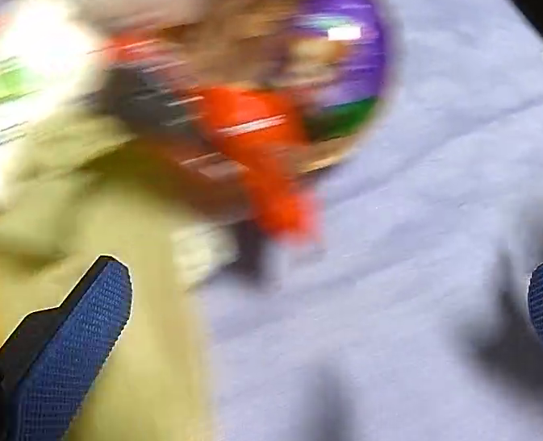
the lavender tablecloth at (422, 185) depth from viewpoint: 0.248m.
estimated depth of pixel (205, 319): 0.204m.
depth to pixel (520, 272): 0.235m.
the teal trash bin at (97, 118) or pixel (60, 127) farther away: No teal trash bin visible.
